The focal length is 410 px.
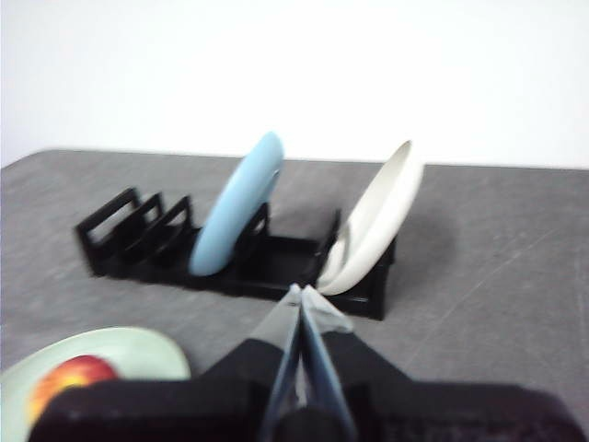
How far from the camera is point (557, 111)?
0.686 metres

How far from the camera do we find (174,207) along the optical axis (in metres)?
0.555

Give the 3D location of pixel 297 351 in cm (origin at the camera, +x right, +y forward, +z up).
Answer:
(-0.1, 11.8, -3.8)

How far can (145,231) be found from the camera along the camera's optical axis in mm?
509

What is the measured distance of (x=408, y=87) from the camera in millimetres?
722

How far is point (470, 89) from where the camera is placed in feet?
2.294

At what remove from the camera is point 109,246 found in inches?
21.96

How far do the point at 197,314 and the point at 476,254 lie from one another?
1.190 ft

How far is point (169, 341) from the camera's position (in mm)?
461

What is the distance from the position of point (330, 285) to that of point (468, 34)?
0.490 m

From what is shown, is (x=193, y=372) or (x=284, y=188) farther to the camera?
(x=284, y=188)

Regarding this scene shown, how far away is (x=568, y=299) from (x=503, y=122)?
35.9 centimetres

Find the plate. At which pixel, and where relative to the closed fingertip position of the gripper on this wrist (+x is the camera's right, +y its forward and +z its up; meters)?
[138, 349], offset (-0.171, 0.302, -0.110)

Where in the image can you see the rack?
(138,245)

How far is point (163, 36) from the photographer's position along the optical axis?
0.780m

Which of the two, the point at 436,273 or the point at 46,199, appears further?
the point at 46,199

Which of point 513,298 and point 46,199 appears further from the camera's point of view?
point 46,199

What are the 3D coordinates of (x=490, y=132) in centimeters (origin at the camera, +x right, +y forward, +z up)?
(32.8, 72.7, 15.3)

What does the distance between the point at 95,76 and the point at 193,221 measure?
0.431m
